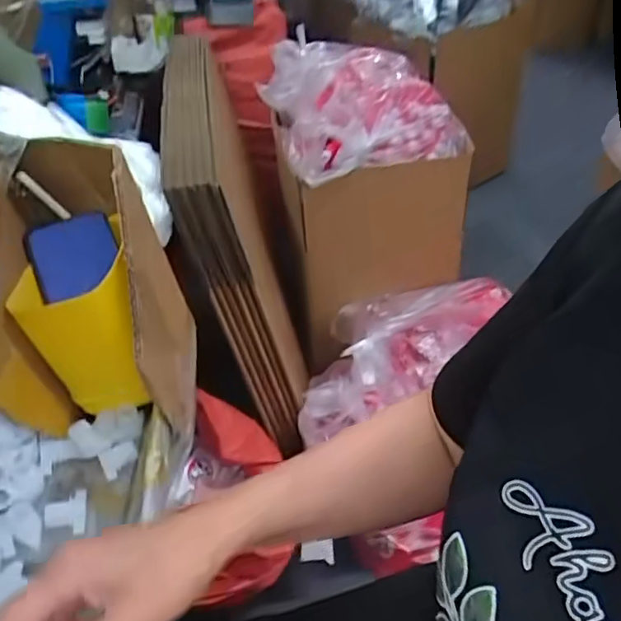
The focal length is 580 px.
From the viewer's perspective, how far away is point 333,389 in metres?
1.08

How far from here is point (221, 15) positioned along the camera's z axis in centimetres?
170.7

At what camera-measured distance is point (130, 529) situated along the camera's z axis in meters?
0.33

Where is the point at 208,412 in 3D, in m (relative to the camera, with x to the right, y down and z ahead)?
(-0.179, 0.179, 1.024)

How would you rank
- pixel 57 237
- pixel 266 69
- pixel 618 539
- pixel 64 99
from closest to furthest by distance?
pixel 618 539, pixel 57 237, pixel 64 99, pixel 266 69

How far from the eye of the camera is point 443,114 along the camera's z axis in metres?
1.29

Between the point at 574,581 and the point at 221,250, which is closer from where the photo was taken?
the point at 574,581

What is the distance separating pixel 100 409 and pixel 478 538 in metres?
0.38

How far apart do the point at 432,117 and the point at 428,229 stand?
0.911ft

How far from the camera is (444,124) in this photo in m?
1.29

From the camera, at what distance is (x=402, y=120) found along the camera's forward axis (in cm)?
127.9

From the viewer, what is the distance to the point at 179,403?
0.51 m

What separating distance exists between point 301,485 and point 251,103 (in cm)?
168.5

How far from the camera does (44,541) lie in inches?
17.79

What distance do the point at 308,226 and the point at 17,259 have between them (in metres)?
0.82

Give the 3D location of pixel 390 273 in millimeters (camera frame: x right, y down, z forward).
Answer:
(212, -99, 1540)

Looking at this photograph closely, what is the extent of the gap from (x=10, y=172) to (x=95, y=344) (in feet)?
0.63

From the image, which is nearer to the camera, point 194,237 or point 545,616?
point 545,616

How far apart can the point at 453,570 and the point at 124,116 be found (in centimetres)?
128.1

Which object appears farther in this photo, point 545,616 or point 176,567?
point 176,567

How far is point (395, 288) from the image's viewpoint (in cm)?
159.3

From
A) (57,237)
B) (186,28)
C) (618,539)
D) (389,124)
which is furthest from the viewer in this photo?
(186,28)

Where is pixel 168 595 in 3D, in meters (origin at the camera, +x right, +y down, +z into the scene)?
(-0.077, 0.155, 0.317)
